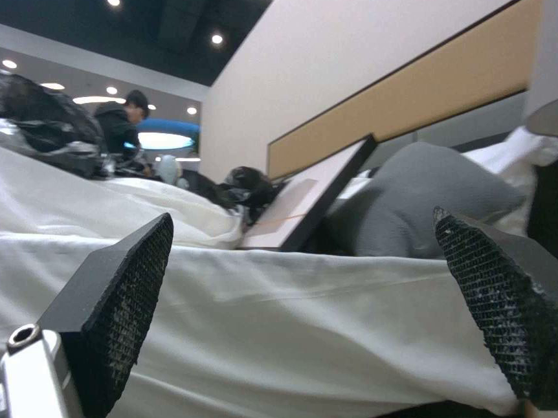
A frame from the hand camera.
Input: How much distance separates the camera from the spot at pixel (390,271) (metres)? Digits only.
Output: 0.389
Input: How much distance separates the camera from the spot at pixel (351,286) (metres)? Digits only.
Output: 0.355
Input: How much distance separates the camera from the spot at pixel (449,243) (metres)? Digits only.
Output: 0.115
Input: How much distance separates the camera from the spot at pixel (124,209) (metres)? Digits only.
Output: 0.488
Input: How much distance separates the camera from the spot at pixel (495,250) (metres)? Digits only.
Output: 0.091
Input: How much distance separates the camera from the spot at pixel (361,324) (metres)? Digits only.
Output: 0.352
